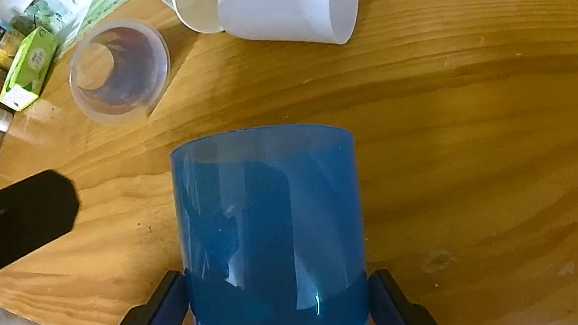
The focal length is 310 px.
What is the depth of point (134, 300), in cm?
21.0
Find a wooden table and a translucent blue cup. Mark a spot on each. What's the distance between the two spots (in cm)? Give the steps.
Wooden table: pixel (502, 119), depth ≈ 14.6 cm
Translucent blue cup: pixel (272, 256), depth ≈ 9.1 cm
Offset in the image plane ≈ 14.8 cm
Depth offset = 14.6 - 9.1 = 5.5 cm
Straight-line distance = sqrt(offset in the image plane^2 + depth offset^2) = sqrt(14.8^2 + 5.5^2) = 15.8 cm
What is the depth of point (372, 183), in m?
0.169
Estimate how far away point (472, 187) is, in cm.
14.6
